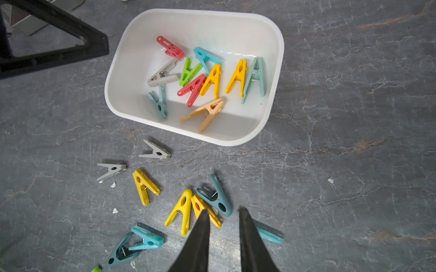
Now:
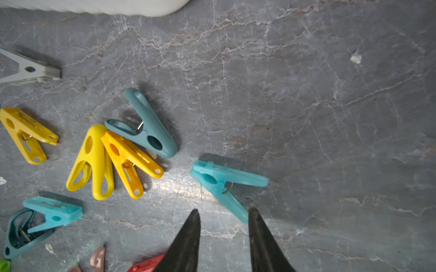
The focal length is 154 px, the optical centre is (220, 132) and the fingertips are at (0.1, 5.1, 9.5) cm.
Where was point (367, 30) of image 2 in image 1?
[335, 168]
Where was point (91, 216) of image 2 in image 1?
[168, 245]
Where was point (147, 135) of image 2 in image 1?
[218, 202]
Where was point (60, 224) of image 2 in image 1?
[151, 248]
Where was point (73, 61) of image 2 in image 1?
[179, 151]
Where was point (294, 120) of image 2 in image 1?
[298, 207]
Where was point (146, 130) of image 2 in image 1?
[218, 199]
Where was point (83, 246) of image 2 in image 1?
[157, 266]
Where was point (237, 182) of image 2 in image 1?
[265, 238]
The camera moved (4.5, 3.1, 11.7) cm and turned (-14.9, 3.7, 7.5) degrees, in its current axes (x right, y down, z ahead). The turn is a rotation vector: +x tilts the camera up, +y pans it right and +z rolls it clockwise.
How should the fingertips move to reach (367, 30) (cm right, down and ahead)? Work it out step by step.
Same point in image 1: (335, 168)
Lens distortion: small, but non-square pixels can throw off triangulation
Estimated depth ~ 9.8 cm
Right of the camera ~ 9.4 cm
Down from the camera ~ -6.1 cm
Offset = (right, down, depth) - fingertips = (9.4, -6.1, 9.8) - (0.1, 5.1, 9.5) = (9.3, -11.2, 0.3) cm
Between the fingers? no
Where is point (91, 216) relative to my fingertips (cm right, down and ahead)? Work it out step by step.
Same point in image 1: (168, 245)
Lens distortion: small
Corrected for the turn = (168, 245) rotated by (14.9, -3.7, -7.5) degrees = (176, 199)
Shift in x = 176 - 91 = 85 px
Pixels from centre = 176 - 220 = -44 px
Depth = (focal length * move right - pixels from centre * move ahead) / shift = (154 * 4.5 - (-44) * 11.7) / 85 = (693 - (-514.8)) / 85 = 1207.8 / 85 = 14.2 cm
Right of the camera ~ -12.0 cm
Down from the camera ~ 7.3 cm
Offset = (right, down, depth) - fingertips = (-12.0, 7.3, 14.2) - (0.1, 5.1, 9.5) = (-12.1, 2.2, 4.7) cm
Between the fingers? no
